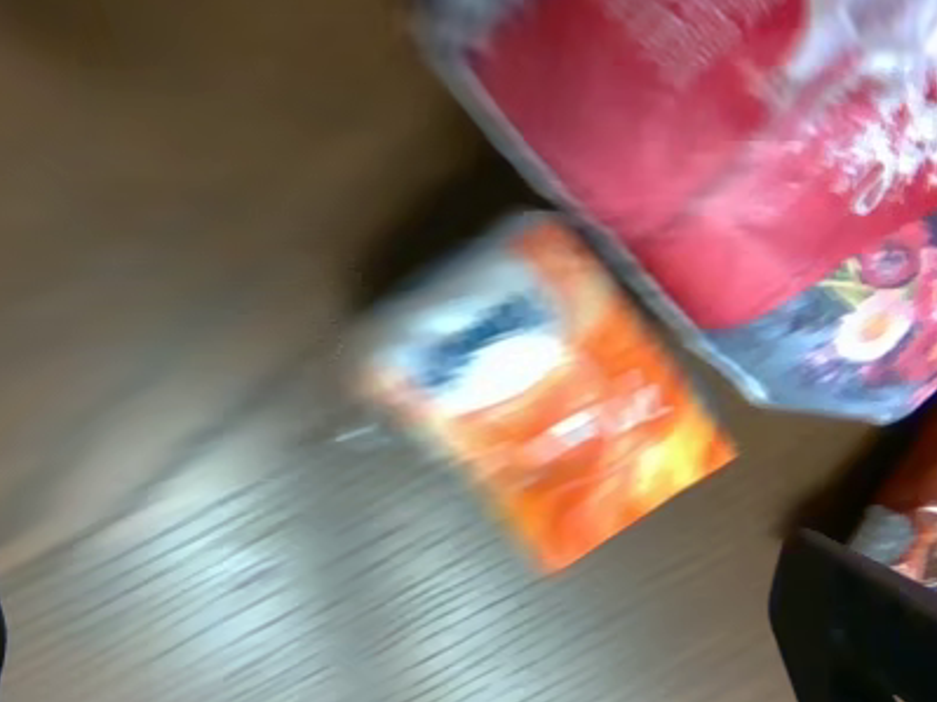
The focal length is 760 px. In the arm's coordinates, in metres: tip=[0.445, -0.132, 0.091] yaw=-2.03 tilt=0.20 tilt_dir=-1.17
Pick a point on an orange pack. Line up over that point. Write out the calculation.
Orange pack: at (517, 362)
Going straight down, the gripper lands at: (316, 372)
Gap right in the image ≈ 0.040 m
Gap up in the image ≈ 0.012 m
Image right, in the arm's axes = (cos(yaw), sin(yaw)) = (cos(-2.03), sin(-2.03)) = (-0.443, -0.896)
Image up, in the arm's axes = (-sin(yaw), cos(yaw)) = (0.896, -0.443)
Move = gap right × image right + gap up × image up = 0.040 × (-0.443, -0.896) + 0.012 × (0.896, -0.443) = (-0.007, -0.041) m
Target = tip + move = (0.445, -0.132) + (-0.007, -0.041) = (0.438, -0.173) m
Distance to move = √((-0.007)² + (-0.041)²) = 0.042 m
Lined up before the move (within 0.02 m)? 0.042 ≥ 0.02, so no
